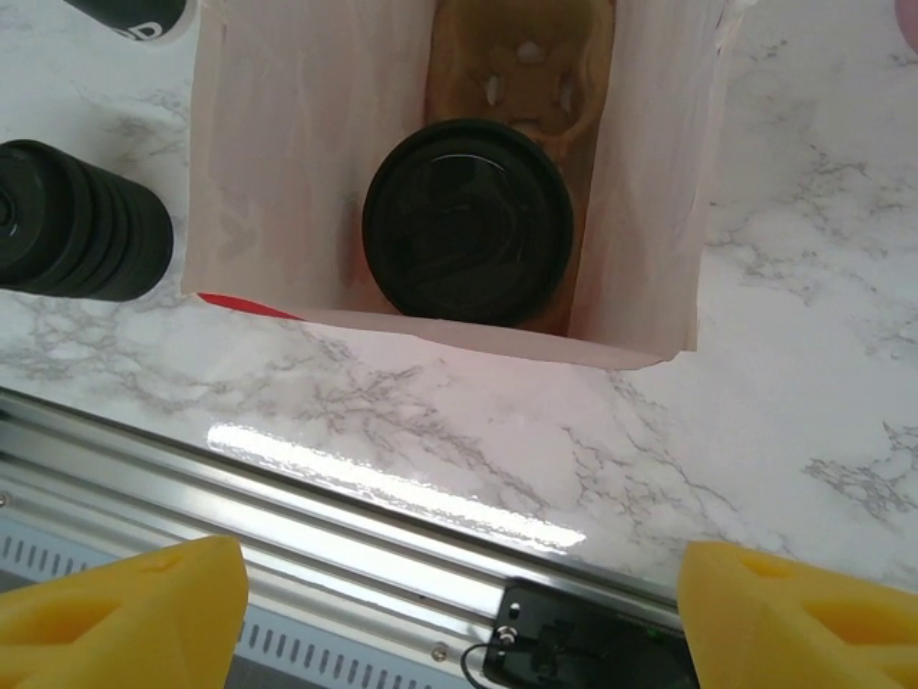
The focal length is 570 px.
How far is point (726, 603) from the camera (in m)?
0.078
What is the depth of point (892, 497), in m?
0.352
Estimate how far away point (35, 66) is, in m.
0.418
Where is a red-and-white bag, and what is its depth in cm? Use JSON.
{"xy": [653, 216], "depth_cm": 16.8}
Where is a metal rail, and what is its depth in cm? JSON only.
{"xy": [360, 546], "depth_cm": 39.6}
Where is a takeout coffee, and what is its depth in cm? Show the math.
Pixel: (468, 220)
Opposite edges: (363, 209), (573, 231)
Apparent span = sqrt((573 - 363)**2 + (231 - 209)**2) = 211 px
True span ~ 8.6 cm
Depth = focal length * true span / apparent span = 570 * 8.6 / 211 = 23.2 cm
